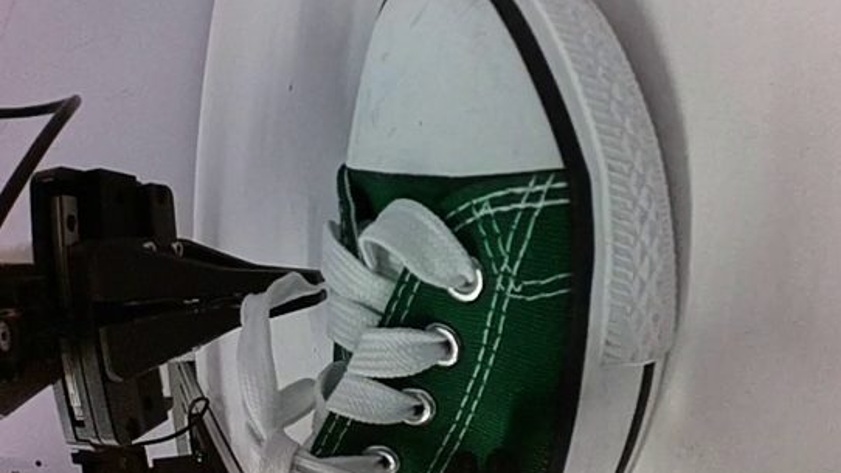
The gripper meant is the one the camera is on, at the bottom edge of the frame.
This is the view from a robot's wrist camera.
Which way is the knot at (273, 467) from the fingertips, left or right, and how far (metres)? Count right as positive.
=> -0.05
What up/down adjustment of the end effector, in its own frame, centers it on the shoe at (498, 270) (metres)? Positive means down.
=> -0.03
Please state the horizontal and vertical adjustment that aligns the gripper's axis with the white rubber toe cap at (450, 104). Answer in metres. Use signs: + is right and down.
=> [-0.01, -0.06]
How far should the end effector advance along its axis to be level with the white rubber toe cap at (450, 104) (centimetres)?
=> 4
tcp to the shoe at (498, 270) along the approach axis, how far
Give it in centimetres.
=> 2
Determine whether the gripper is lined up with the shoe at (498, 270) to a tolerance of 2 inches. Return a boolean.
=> True
